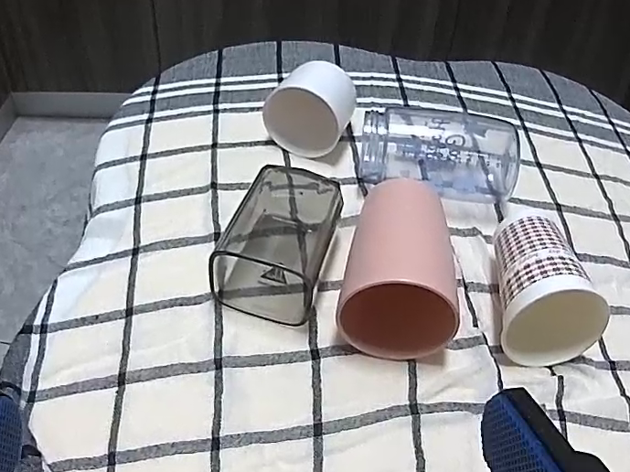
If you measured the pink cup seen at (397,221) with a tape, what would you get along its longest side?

about 12.0 cm

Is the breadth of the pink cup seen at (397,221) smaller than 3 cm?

no

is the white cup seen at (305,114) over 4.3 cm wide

yes

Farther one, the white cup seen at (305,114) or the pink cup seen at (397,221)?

the white cup

